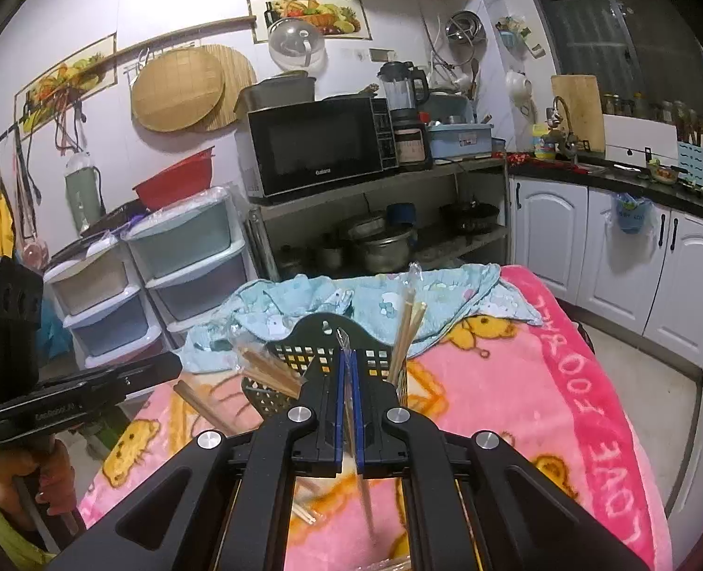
[INFO] the pale blue cloth at 373,298 camera depth: 22.4 in
[INFO] depth to the pink cartoon blanket at 514,387: 13.3 in
[INFO] depth to the black microwave at 319,143: 30.2 in
[INFO] farthest of point 387,179 and point 460,428: point 387,179
[INFO] point 505,224 distance to camera: 51.5 in
[INFO] real distance the black microwave at 319,143 to the pink cartoon blanket at 514,387: 30.4 in
